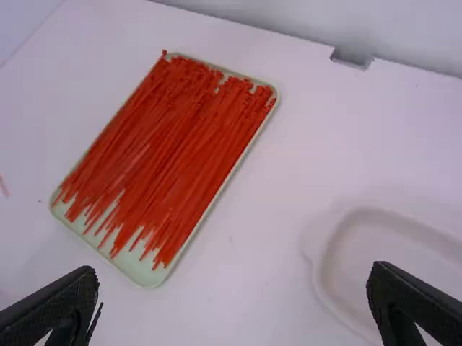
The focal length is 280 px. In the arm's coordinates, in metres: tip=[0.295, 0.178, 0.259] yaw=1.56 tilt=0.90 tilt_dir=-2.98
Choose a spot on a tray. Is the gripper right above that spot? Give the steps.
Tray: pixel (153, 277)
Going straight down, the gripper lands at: (283, 298)
Offset right in the picture ≈ -0.179 m
Offset up in the picture ≈ 0.028 m
Picture right, in the arm's axes = (cos(yaw), sin(yaw)) = (cos(1.56), sin(1.56)) = (0.011, 1.000)
Picture up, in the arm's axes = (-sin(yaw), cos(yaw)) = (-1.000, 0.011)
Move = offset right · picture right + offset up · picture up = -0.179 · (0.011, 1.000) + 0.028 · (-1.000, 0.011) = (-0.030, -0.179) m
New position = tip + move = (0.295, 0.178) + (-0.030, -0.179) = (0.265, -0.001) m
Distance to move = √((-0.030)² + (-0.179)²) = 0.181 m
Lined up (within 0.02 m)? 0.181 ≥ 0.02, so no
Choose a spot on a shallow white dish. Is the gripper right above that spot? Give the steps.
Shallow white dish: pixel (394, 249)
Going straight down, the gripper lands at: (283, 298)
Offset right in the picture ≈ 0.140 m
Offset up in the picture ≈ 0.055 m
Picture right, in the arm's axes = (cos(yaw), sin(yaw)) = (cos(1.56), sin(1.56)) = (0.011, 1.000)
Picture up, in the arm's axes = (-sin(yaw), cos(yaw)) = (-1.000, 0.011)
Move = offset right · picture right + offset up · picture up = 0.140 · (0.011, 1.000) + 0.055 · (-1.000, 0.011) = (-0.053, 0.141) m
New position = tip + move = (0.295, 0.178) + (-0.053, 0.141) = (0.242, 0.319) m
Distance to move = √((-0.053)² + 0.141²) = 0.151 m
Lined up (within 0.02 m)? 0.151 ≥ 0.02, so no
